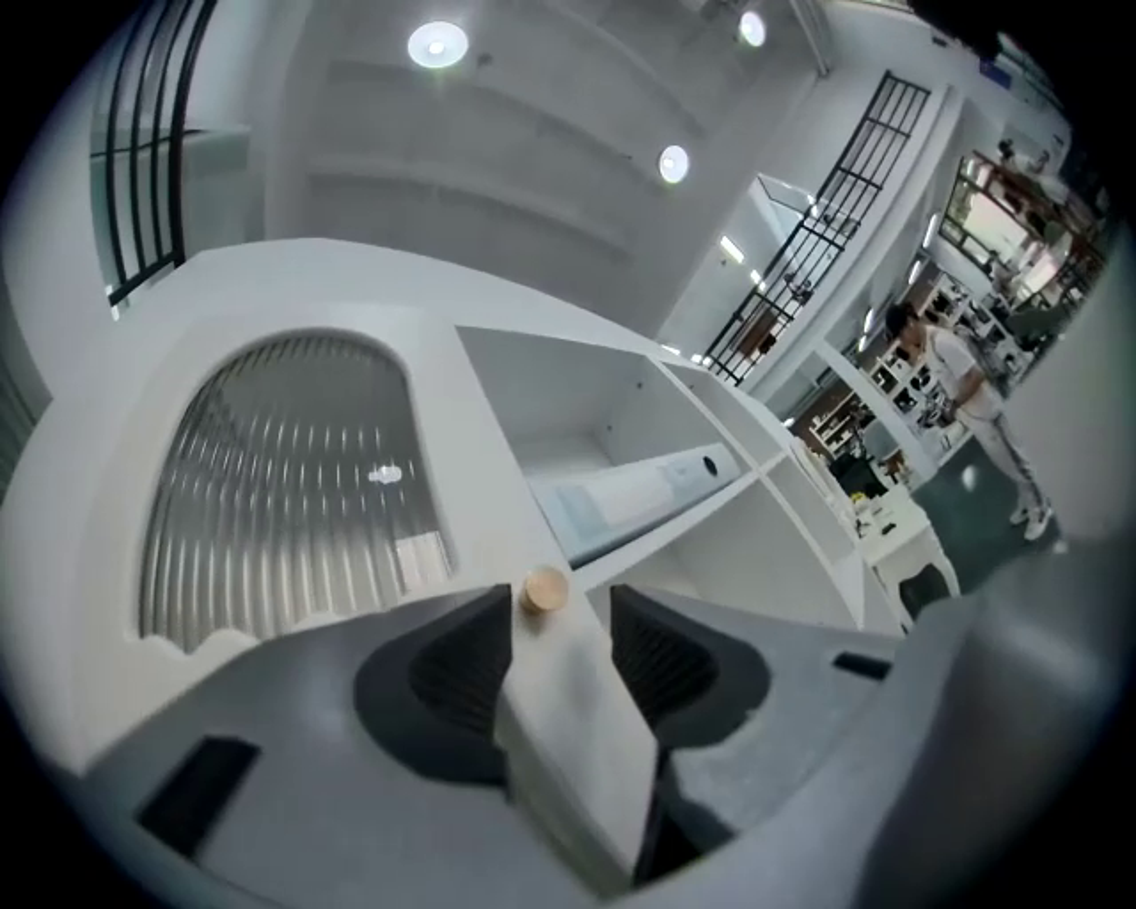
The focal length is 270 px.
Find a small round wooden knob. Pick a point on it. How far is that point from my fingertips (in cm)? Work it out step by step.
Where the fingertips would meet: pixel (582, 578), depth ≈ 11.0 cm
Small round wooden knob: pixel (545, 584), depth ≈ 12.5 cm
Ahead = object depth − fingertip depth = 12.5 − 11.0 = 1.5 cm
Right of the fingertips ≈ -1.7 cm
Down from the fingertips ≈ 1.1 cm
Total distance = √(ahead² + right² + down²) = √(1.5² + (-1.7)² + 1.1²) = 2.5 cm
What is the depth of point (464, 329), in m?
0.299
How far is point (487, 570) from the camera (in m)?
0.125
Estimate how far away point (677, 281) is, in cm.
446.2
